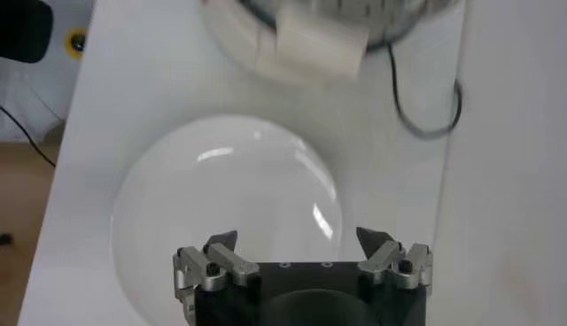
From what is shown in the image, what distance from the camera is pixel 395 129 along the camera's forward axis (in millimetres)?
506

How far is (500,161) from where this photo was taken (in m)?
0.567

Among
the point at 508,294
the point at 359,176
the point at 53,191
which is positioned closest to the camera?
the point at 53,191

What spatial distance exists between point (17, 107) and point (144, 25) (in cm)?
63.5

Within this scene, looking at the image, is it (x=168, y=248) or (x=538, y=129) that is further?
(x=538, y=129)

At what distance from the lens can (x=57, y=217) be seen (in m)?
0.356

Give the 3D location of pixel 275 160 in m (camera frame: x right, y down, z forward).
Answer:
(-0.014, -0.011, 0.429)

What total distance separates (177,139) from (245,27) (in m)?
0.165

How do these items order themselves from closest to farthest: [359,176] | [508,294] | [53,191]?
[53,191], [359,176], [508,294]

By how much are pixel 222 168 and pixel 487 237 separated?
512 mm

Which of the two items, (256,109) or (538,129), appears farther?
(538,129)

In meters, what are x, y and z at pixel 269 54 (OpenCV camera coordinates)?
(-0.020, -0.141, 0.362)

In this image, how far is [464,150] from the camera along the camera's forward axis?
1.775ft

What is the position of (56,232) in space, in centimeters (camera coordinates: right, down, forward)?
(-28.3, 7.9, 35.6)

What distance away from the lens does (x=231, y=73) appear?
0.423 meters

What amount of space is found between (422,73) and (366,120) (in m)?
0.146

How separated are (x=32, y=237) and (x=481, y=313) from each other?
1283 millimetres

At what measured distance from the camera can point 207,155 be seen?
40.1 centimetres

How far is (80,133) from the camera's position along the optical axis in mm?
365

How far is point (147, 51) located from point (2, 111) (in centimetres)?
65.0

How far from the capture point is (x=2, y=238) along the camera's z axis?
0.932 metres

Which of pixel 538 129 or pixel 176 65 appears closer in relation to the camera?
pixel 176 65

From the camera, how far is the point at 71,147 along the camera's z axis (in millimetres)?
362
